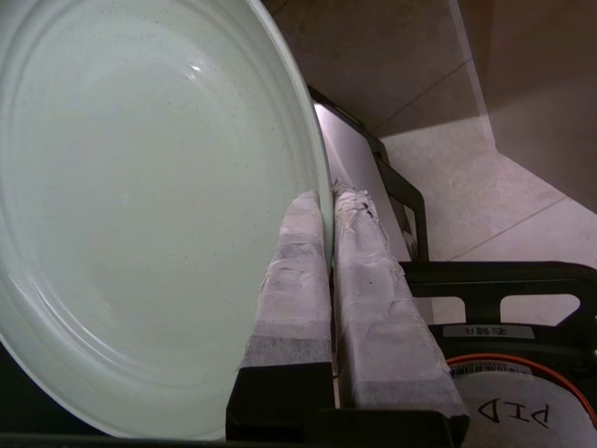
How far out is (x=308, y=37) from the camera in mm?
912

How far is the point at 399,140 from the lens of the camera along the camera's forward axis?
91.0 cm

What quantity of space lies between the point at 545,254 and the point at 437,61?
0.459 meters

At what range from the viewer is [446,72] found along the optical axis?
0.843m

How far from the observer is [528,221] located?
873mm

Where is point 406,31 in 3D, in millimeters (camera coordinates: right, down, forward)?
(218, -389, 846)

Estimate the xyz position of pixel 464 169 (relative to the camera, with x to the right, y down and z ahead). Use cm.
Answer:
(35.0, -11.5, 88.5)

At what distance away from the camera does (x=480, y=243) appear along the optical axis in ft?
3.007

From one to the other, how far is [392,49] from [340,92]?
13.7cm

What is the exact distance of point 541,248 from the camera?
880 mm

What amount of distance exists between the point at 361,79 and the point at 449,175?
27.8 centimetres

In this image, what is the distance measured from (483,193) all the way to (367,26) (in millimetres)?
427

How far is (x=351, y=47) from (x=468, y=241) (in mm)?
492

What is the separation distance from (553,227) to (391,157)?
360 mm

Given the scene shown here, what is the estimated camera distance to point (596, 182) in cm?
31.1

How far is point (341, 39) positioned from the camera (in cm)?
89.2

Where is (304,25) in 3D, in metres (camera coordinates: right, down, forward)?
(0.014, -0.433, 0.909)

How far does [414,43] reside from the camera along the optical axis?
848mm
